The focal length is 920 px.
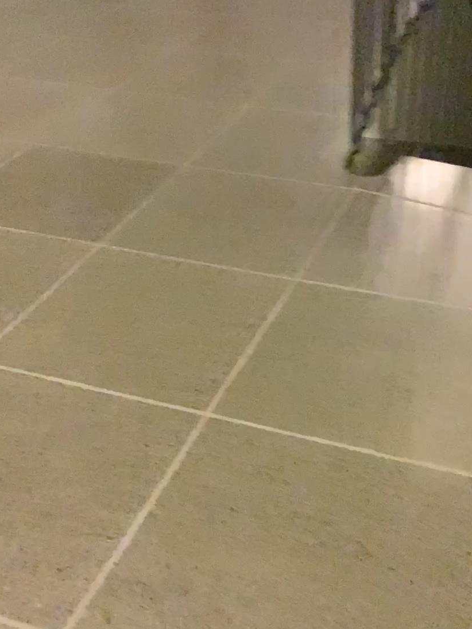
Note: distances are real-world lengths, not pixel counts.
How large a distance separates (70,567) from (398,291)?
1280mm

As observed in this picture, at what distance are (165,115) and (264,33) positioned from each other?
1.22m

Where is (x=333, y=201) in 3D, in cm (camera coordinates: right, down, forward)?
(34, -40, 320)

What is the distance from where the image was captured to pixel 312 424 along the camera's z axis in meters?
2.21

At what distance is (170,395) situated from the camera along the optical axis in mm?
2329

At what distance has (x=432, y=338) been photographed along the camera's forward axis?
248cm

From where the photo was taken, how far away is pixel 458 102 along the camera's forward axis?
4.00m

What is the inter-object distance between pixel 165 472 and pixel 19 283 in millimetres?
995

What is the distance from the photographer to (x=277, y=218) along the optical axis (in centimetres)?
311

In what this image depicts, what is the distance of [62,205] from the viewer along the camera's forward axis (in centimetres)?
326

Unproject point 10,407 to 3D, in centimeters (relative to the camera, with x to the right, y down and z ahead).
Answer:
(-56, 23, 230)

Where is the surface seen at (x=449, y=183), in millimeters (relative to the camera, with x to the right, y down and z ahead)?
(772, -471, 3274)

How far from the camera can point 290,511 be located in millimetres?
1976

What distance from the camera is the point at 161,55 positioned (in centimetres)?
463

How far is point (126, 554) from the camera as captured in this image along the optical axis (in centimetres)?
189

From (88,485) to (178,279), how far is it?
89 cm
